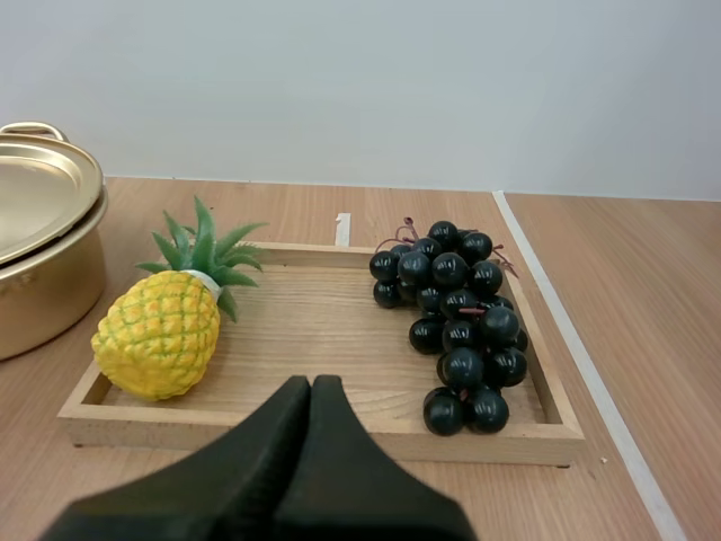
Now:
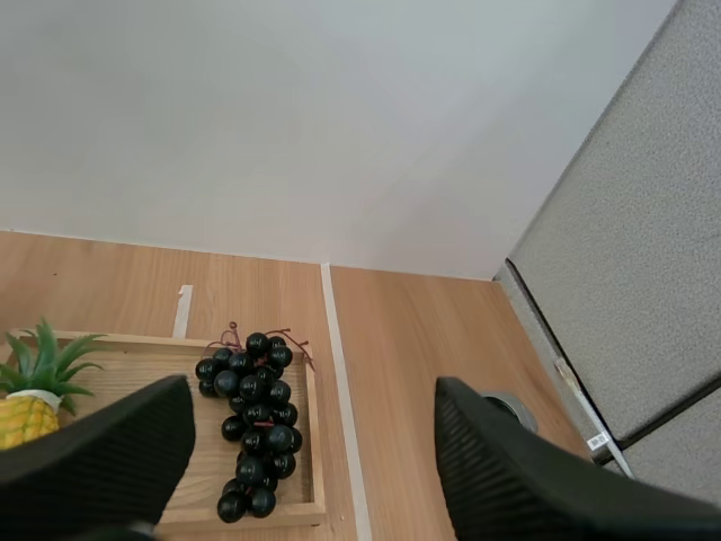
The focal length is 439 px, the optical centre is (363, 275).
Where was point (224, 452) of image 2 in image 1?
[416, 366]
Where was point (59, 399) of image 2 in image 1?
[218, 287]
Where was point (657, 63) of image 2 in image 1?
out of view
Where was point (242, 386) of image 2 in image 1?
[436, 266]
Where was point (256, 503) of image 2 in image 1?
[480, 410]
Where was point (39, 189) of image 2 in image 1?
[196, 124]
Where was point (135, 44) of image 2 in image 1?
out of view
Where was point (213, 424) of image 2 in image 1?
[396, 335]
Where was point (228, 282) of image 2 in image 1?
[388, 209]
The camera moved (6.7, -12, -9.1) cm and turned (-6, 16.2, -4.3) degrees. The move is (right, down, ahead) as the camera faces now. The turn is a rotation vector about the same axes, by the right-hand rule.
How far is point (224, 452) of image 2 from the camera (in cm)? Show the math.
Match in image 1: (416, 366)
Lens distortion: small
With the camera's turn undone = (416, 366) rotated by (6, -16.2, 4.3) degrees = (286, 318)
Disparity in y = 318 - 452 = -134 px
Pixels from centre = 318 - 275 = 43 px
Depth = (focal length * move down - pixels from centre * move ahead) / disparity = (439 * (-12) - 43 * (-9.1)) / (-134) = (-5268 - (-391.3)) / (-134) = -4876.7 / (-134) = 36.4 cm
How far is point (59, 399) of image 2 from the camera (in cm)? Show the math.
Match in image 1: (218, 287)
Lens distortion: small
With the camera's turn undone = (218, 287) rotated by (6, -16.2, 4.3) degrees = (62, 221)
Disparity in y = 221 - 399 = -178 px
Pixels from centre = 221 - 275 = -54 px
Depth = (focal length * move down - pixels from centre * move ahead) / disparity = (439 * (-12) - (-54) * (-9.1)) / (-178) = (-5268 - 491.4) / (-178) = -5759.4 / (-178) = 32.4 cm
